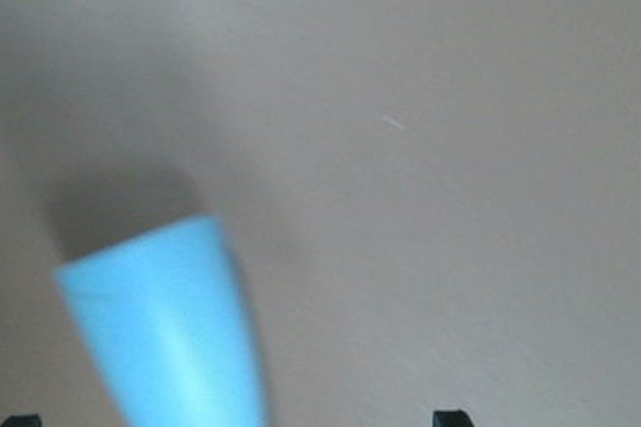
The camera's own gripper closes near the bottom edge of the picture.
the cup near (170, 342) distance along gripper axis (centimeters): 12.5
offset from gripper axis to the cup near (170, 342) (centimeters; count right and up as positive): [-3.8, -2.5]
